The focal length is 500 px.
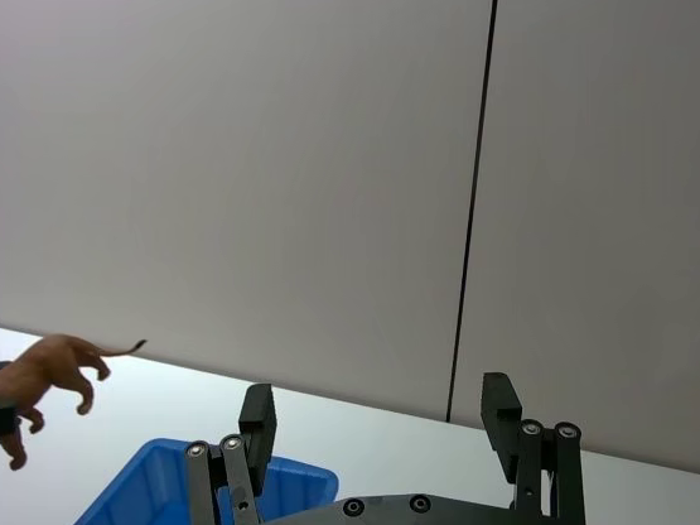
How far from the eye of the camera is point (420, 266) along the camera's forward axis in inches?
20.15

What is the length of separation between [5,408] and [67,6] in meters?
0.441

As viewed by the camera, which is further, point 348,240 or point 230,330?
point 230,330

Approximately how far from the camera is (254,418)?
15.4 cm

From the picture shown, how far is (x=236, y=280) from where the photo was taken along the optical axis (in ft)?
1.936

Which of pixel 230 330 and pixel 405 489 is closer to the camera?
pixel 405 489

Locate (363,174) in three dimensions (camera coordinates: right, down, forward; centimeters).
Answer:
(1.4, -8.7, 49.3)

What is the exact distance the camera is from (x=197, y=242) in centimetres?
58.6

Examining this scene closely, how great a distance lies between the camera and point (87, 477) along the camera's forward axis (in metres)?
0.500

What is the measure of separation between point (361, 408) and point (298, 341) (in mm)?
108

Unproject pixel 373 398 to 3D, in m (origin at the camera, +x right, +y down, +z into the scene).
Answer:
(0.029, 0.163, 0.595)

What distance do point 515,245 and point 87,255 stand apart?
1.726 feet

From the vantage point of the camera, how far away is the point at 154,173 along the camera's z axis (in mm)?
567

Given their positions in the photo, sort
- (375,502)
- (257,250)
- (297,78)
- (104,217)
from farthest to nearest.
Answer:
(104,217) > (257,250) > (297,78) > (375,502)

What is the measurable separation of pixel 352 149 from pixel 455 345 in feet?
0.769

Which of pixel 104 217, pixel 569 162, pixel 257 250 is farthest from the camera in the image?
pixel 104 217

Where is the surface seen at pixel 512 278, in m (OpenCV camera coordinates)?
(0.160, 0.016, 0.485)

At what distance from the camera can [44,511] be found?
466 mm

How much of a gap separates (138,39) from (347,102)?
23.1cm

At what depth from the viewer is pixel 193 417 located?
1.865 ft

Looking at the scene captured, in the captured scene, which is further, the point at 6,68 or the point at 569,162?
the point at 6,68

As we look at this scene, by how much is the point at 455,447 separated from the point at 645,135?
1.151ft

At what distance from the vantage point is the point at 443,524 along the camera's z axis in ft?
0.347
